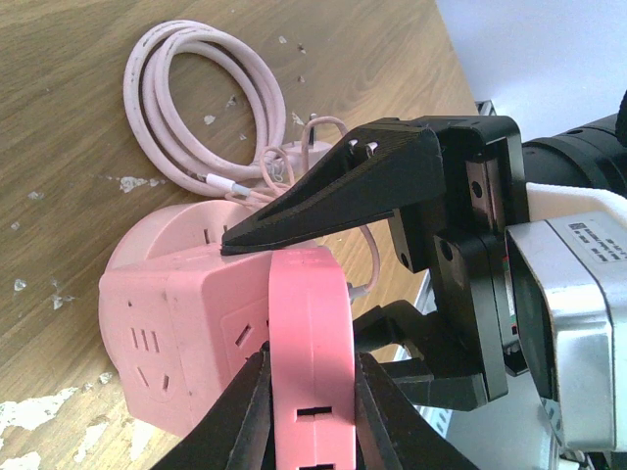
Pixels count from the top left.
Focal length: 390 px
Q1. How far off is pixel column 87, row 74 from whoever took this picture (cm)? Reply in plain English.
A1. In this image, the depth of pixel column 87, row 74 is roughly 18.8 cm.

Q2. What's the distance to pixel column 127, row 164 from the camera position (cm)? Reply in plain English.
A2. Pixel column 127, row 164 lies at roughly 19.7 cm from the camera.

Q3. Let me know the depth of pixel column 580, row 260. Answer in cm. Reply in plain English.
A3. The camera sees pixel column 580, row 260 at a depth of 8.9 cm.

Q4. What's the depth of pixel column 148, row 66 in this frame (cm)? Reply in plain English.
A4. The camera is separated from pixel column 148, row 66 by 20.8 cm.

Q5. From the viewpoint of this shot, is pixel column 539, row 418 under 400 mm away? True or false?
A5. False

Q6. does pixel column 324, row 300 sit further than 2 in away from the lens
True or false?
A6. True

